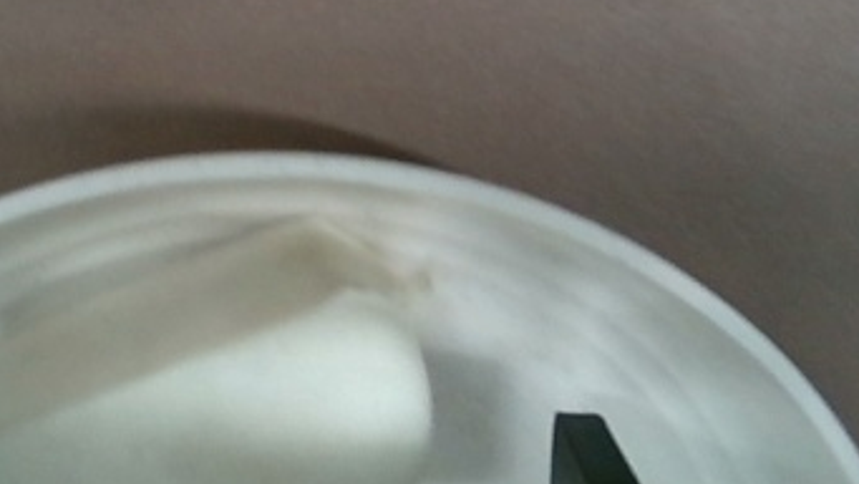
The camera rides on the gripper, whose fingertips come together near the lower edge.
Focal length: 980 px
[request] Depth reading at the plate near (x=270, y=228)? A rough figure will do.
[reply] ~6 inches.
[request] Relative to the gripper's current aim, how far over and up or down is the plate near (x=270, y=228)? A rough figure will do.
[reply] 0 inches to the right and 2 inches up.
